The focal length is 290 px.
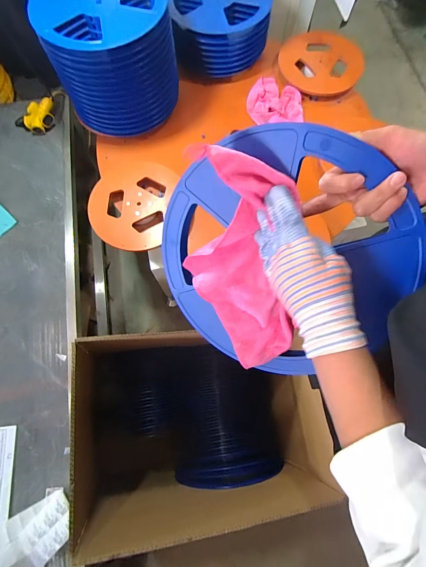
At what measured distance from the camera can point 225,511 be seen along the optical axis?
0.623 meters

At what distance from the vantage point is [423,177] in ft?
0.946

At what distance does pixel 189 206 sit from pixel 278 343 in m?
0.224

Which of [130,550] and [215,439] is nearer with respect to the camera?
[130,550]

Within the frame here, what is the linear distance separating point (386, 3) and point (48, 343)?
111.28 inches

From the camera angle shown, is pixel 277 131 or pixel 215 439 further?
pixel 215 439

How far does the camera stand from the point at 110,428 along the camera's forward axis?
0.731 meters

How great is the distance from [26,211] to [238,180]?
2.814 ft

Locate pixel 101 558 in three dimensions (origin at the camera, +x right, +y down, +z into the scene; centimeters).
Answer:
(-18.6, 46.2, 48.6)

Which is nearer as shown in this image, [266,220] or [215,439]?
[266,220]

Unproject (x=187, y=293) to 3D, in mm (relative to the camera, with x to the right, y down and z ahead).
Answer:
(-40, 16, 449)

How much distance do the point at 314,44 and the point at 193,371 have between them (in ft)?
3.752

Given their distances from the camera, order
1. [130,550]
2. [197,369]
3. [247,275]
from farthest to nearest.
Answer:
[197,369], [130,550], [247,275]

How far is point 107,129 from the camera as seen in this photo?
2.790 feet

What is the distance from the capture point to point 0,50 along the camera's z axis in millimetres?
1492

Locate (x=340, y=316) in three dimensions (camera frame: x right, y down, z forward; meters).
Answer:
(0.126, 0.033, 0.286)

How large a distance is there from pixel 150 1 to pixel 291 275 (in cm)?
88.6

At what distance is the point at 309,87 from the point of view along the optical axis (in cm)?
94.4

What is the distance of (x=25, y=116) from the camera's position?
959mm

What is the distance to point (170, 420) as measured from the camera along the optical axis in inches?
31.08

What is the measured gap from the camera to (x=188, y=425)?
0.801 m

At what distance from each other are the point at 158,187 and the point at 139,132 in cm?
19.3

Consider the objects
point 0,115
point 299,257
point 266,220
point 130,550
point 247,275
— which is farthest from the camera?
point 0,115
